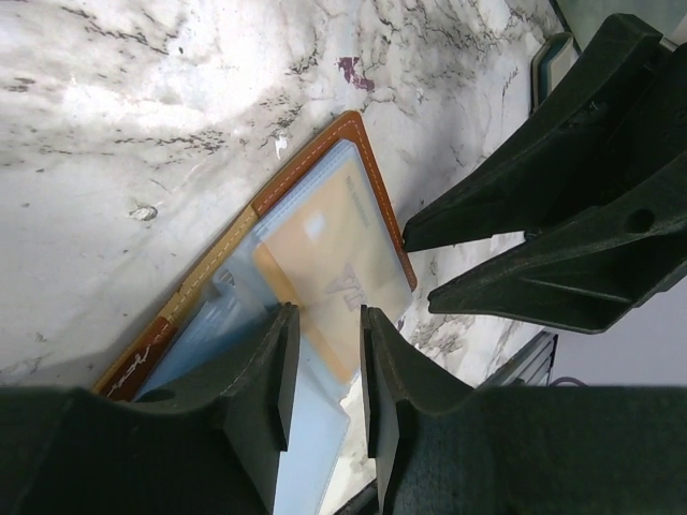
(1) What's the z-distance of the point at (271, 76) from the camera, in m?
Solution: 0.132 metres
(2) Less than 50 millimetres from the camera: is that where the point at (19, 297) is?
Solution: no
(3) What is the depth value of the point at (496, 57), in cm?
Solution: 28.6 centimetres
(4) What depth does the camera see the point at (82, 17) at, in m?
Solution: 0.089 metres
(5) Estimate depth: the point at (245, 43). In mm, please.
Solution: 123 millimetres
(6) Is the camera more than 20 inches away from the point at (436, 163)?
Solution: no
